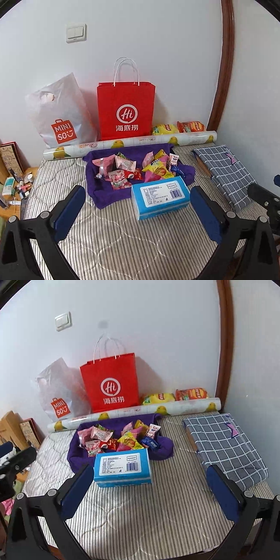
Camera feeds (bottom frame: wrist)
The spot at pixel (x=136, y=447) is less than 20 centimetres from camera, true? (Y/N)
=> N
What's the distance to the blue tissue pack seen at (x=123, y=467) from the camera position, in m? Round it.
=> Close to 0.33 metres.
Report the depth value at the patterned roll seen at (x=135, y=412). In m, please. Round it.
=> It's about 0.56 metres away.
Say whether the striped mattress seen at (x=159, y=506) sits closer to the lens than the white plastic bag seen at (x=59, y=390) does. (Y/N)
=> Y
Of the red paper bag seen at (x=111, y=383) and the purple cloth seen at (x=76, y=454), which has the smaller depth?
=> Pretty sure it's the purple cloth.
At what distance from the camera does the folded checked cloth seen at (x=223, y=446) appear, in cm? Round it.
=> 38 centimetres, roughly.
